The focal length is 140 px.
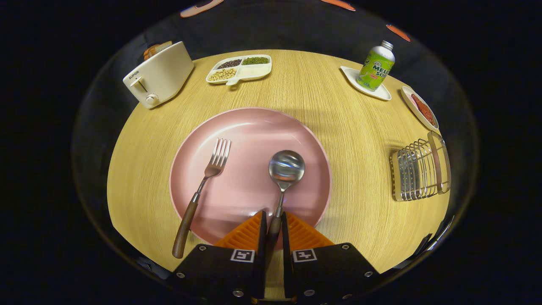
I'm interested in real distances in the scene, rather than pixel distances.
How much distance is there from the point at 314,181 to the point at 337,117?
5.76 inches

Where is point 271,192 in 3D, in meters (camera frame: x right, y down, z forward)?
(-0.004, 0.051, 0.172)

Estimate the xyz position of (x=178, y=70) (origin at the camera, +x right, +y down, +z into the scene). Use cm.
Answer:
(-24.8, -25.7, 21.6)

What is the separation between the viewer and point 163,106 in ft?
0.81

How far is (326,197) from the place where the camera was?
14.6 cm

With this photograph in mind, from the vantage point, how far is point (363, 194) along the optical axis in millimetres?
173

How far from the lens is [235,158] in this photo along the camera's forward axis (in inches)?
7.42

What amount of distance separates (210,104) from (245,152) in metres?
0.15

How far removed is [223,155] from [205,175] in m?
0.04

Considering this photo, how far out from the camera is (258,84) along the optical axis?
0.26 m

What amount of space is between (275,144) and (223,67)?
299mm

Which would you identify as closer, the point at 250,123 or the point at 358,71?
the point at 250,123

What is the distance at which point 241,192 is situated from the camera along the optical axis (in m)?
0.17

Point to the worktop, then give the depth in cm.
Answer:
[347,127], 21.6 cm

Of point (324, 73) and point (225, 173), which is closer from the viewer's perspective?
point (225, 173)

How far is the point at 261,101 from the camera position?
0.24 metres

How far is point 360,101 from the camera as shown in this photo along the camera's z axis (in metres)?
0.24

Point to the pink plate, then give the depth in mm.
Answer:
(254,127), 204 mm

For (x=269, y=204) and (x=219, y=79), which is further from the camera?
(x=219, y=79)
